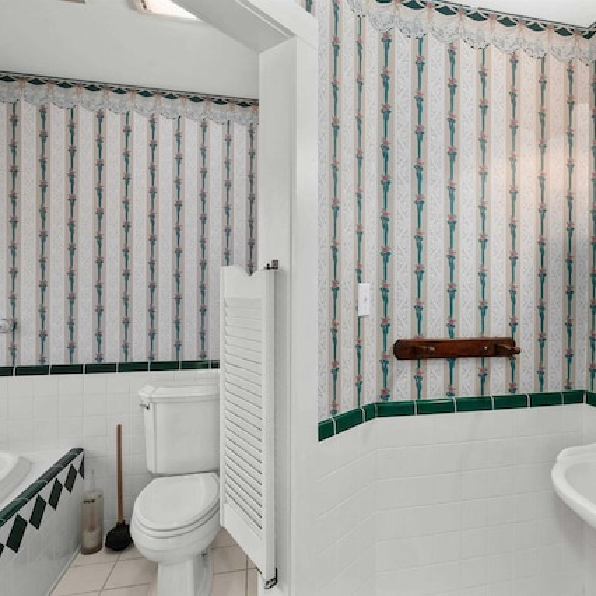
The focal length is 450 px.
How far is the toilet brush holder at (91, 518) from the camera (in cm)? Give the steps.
Edges: (92, 489), (92, 553)
Actual size: about 33.6 cm
Size in the image = 553 - 489 = 64 px
Distance from the camera = focal length * actual size / size in the image = 450 * 33.6 / 64 = 236.2 cm
